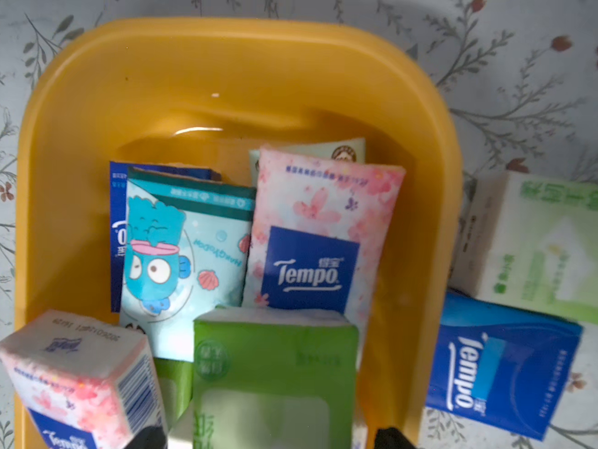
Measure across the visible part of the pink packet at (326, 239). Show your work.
True span ≈ 4.7 cm
Endpoints: (253, 222), (380, 253)
Span in the image = √((380 - 253)² + (253 - 222)²) = 131 px
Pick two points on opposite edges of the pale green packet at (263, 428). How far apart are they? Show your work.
True span ≈ 4.8 cm
Endpoints: (194, 427), (351, 430)
Span in the image = √((351 - 194)² + (430 - 427)²) = 157 px
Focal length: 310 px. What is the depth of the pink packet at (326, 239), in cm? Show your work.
Distance from the camera = focal length × true span / span in the image = 310 × 4.7 / 131 = 11.1 cm
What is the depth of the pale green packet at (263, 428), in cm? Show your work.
Distance from the camera = focal length × true span / span in the image = 310 × 4.8 / 157 = 9.5 cm
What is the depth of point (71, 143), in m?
0.131
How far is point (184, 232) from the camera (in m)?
0.120
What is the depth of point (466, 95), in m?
0.150
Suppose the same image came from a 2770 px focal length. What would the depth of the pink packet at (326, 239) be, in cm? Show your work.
Distance from the camera = focal length × true span / span in the image = 2770 × 4.7 / 131 = 99.4 cm
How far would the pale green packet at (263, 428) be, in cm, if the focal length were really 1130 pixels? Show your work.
Distance from the camera = focal length × true span / span in the image = 1130 × 4.8 / 157 = 34.5 cm
